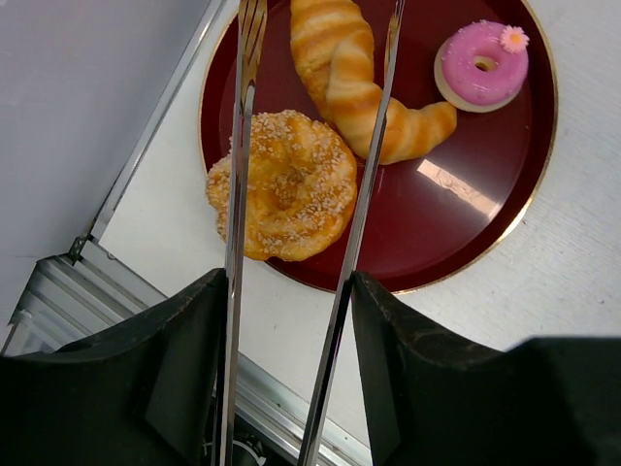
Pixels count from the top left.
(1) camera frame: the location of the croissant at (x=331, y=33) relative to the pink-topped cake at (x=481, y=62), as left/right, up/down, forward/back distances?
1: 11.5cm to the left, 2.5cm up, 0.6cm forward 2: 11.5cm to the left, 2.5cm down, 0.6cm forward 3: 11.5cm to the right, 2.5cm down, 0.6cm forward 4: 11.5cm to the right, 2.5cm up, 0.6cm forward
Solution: 1: 11.5cm to the left, 2.5cm up, 0.6cm forward
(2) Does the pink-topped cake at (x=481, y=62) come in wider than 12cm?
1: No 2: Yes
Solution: 1: No
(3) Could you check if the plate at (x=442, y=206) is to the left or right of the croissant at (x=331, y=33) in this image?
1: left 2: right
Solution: 2: right
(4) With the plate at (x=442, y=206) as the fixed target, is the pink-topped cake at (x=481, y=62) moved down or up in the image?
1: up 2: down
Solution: 2: down
